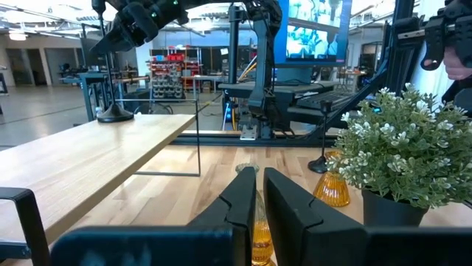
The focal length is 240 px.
Prompt: Determine the left-right offset of the plant at (403, 159) from the fingertips.
A) 17.5 cm to the right
B) 17.5 cm to the left
Response: A

Prompt: Is the gripper going to be short of the plant at (403, 159) even after moving 18 cm in the direction it points?
A) Yes
B) No
Response: B

